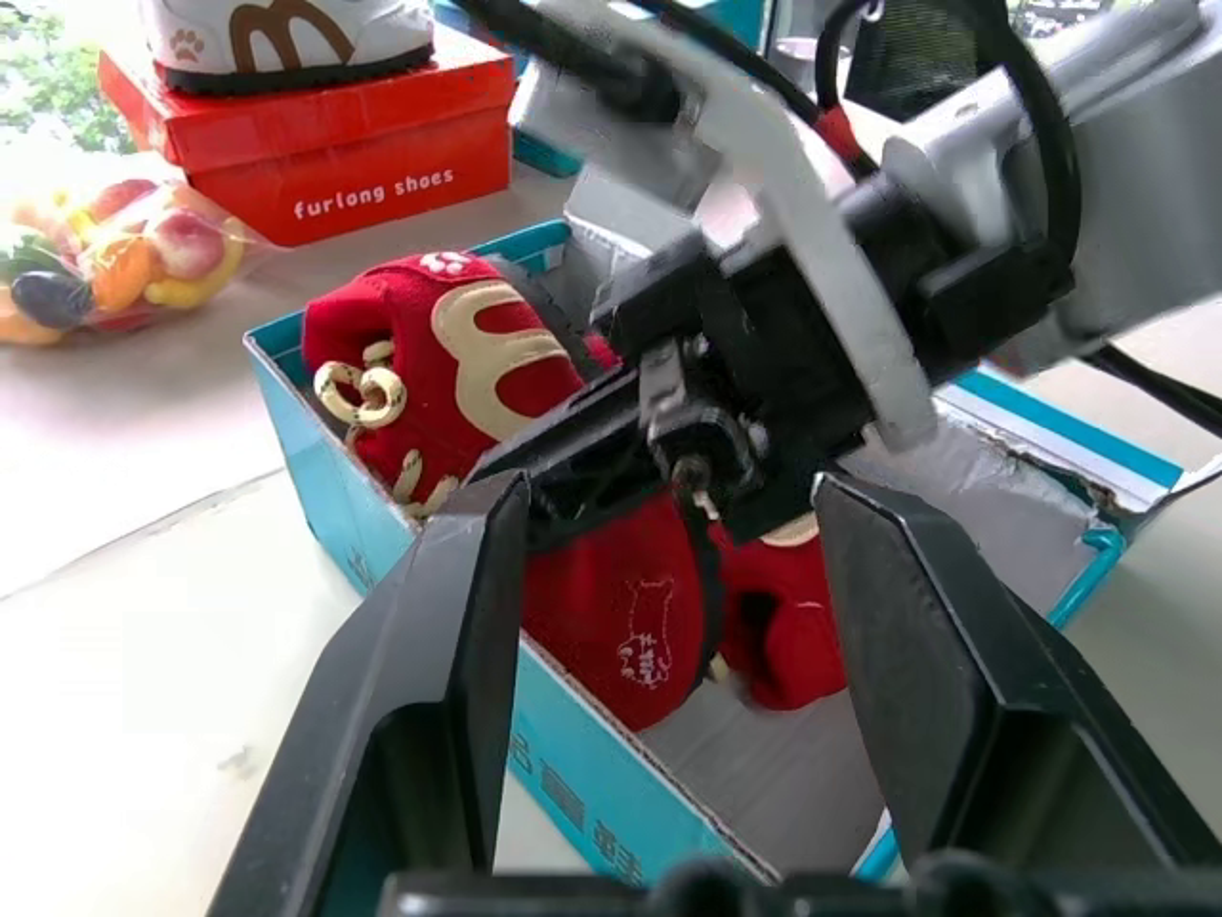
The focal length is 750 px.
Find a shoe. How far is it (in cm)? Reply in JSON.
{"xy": [214, 46], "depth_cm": 34.6}
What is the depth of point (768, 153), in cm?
12.2
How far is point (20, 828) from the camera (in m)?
0.193
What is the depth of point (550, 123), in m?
0.125
